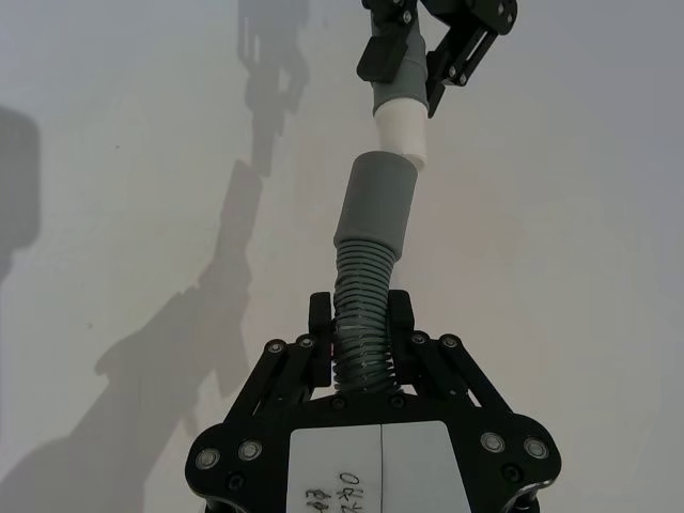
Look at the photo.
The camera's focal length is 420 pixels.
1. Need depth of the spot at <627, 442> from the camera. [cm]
39.7
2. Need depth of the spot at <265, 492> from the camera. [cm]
9.3
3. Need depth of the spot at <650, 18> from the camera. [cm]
41.6
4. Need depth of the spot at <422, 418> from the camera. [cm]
11.2
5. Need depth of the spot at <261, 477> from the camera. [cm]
9.6
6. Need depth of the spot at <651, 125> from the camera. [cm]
41.5
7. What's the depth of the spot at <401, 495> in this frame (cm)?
9.3
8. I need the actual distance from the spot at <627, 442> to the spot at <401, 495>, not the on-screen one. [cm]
41.8
